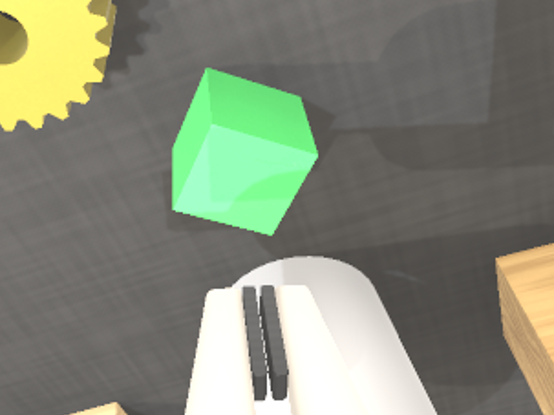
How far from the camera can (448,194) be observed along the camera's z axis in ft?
0.601

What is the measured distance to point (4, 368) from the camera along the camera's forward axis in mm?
208

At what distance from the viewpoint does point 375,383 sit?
6.18 inches

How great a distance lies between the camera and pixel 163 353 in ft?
0.697

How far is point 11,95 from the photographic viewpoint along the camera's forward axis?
0.125 m

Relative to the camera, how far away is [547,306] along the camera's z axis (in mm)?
186

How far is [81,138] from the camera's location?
156mm

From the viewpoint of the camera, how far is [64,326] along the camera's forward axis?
0.652 ft
